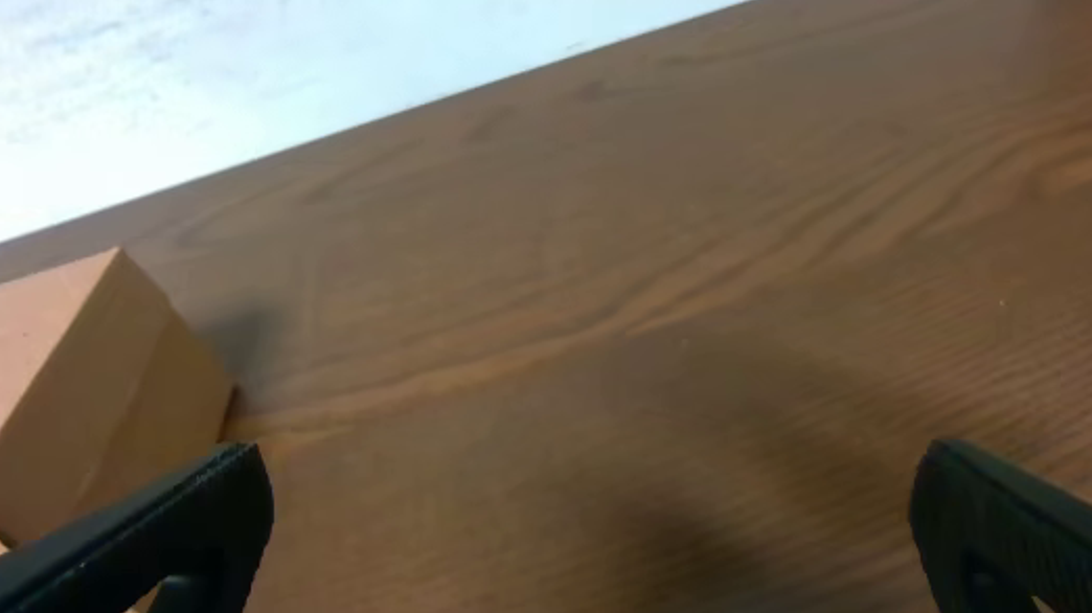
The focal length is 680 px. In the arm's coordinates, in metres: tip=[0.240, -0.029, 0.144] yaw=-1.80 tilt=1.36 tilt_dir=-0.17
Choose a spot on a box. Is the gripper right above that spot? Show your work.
Box: at (78, 386)
Going straight down, the gripper lands: below the picture
Error right in the picture: about -0.224 m
Error up in the picture: about 0.121 m
Picture right, in the arm's axes = (cos(yaw), sin(yaw)) = (cos(-1.80), sin(-1.80)) = (-0.227, -0.974)
Picture up, in the arm's axes = (-sin(yaw), cos(yaw)) = (0.974, -0.227)
Move = error right * picture right + error up * picture up = -0.224 * (-0.227, -0.974) + 0.121 * (0.974, -0.227) = (0.169, 0.191) m
Target = tip + move = (0.240, -0.029) + (0.169, 0.191) = (0.409, 0.162) m
Distance to move = sqrt(0.169^2 + 0.191^2) = 0.255 m
Lined up (within 0.02 m)? 0.255 >= 0.02, so no
